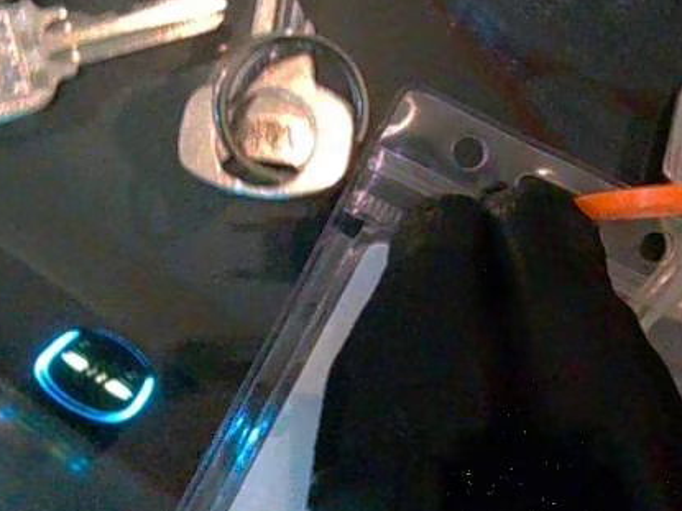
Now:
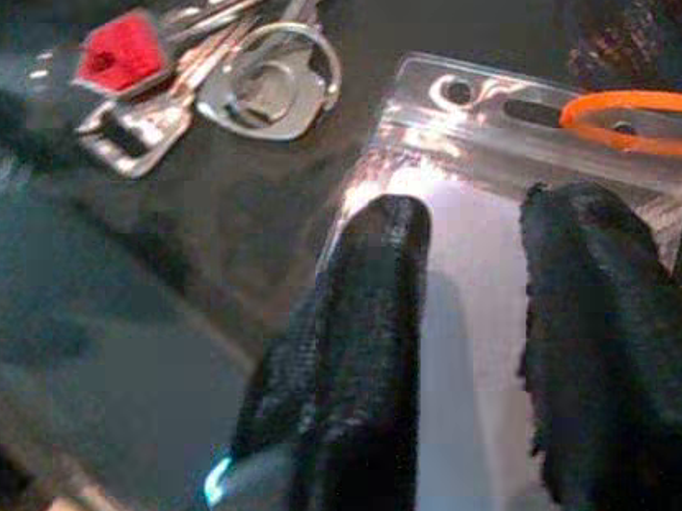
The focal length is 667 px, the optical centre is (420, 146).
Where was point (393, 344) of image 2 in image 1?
on the gripper
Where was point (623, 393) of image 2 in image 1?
on the gripper
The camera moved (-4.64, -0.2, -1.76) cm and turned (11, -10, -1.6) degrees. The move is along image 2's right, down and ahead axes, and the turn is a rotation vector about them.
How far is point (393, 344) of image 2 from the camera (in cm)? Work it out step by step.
Same point in image 1: it moves with the camera, so can't triangulate
Depth ≈ 6.6 cm
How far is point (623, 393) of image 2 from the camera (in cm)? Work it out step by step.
Same point in image 1: it moves with the camera, so can't triangulate
Depth ≈ 6.2 cm
